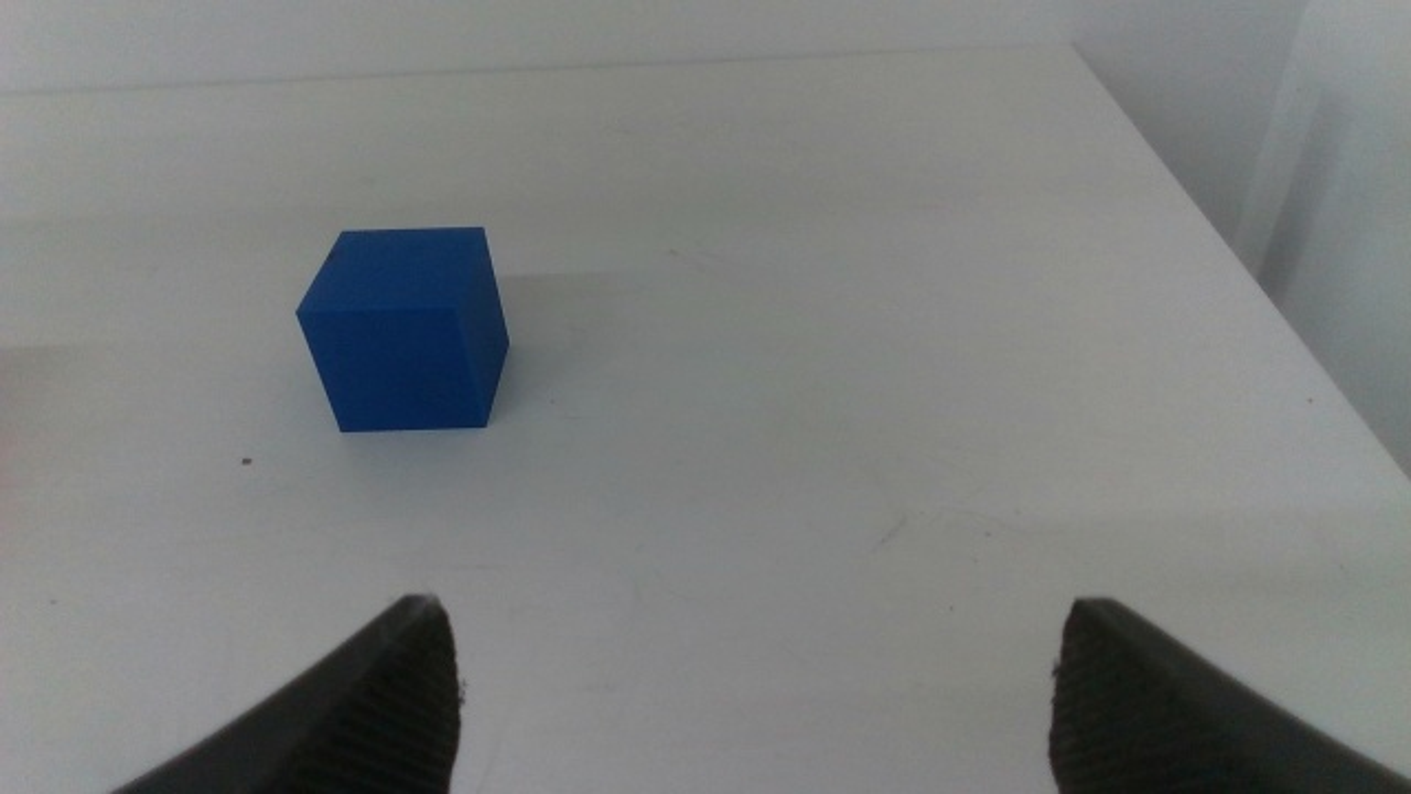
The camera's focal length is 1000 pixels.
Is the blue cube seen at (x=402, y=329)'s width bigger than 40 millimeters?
Yes.
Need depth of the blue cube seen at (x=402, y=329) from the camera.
Roughly 32.1 centimeters from the viewpoint.
